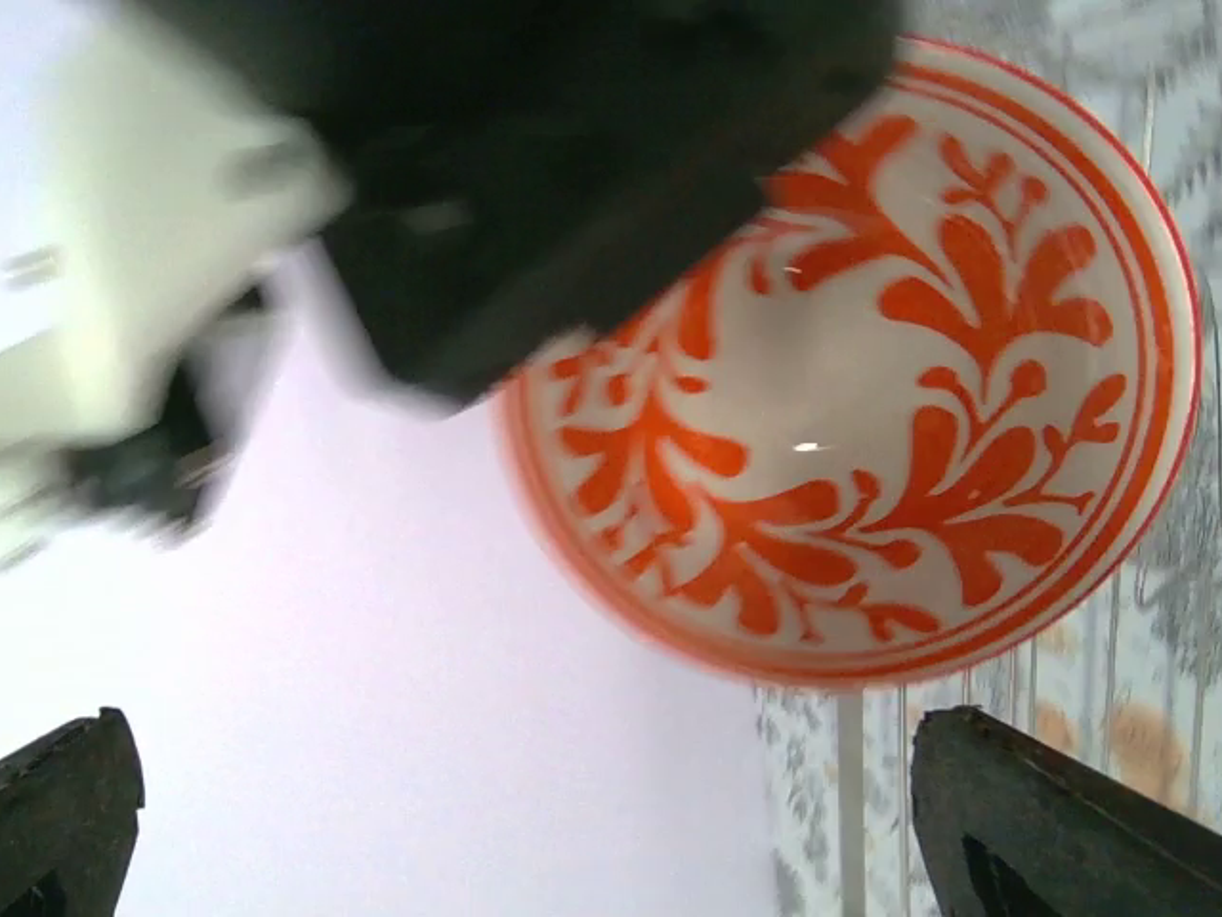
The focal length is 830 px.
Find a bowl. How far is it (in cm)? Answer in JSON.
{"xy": [848, 463], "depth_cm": 18.3}
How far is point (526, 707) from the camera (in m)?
0.514
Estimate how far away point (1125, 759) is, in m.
0.348
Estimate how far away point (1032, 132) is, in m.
0.137
